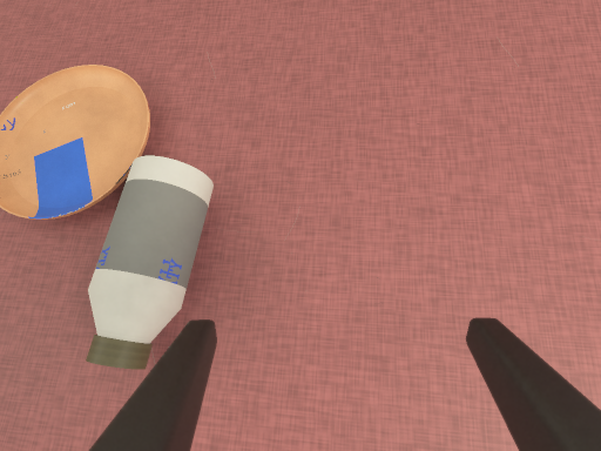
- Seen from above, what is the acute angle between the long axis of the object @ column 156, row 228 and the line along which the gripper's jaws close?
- 80 degrees
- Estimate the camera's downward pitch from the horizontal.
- 68 degrees
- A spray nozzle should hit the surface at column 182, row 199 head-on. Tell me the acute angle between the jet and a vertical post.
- 51 degrees
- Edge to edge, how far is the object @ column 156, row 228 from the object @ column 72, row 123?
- 1.9 cm
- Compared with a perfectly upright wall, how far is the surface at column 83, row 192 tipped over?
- 90 degrees
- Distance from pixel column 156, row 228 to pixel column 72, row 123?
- 15.9 cm
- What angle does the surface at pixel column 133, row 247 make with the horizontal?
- 11 degrees
